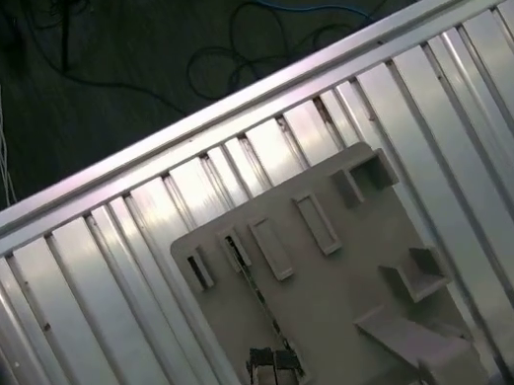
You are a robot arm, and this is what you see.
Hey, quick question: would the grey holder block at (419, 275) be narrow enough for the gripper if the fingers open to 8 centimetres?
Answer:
yes
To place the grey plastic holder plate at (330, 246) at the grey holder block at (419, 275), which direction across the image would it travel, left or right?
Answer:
right
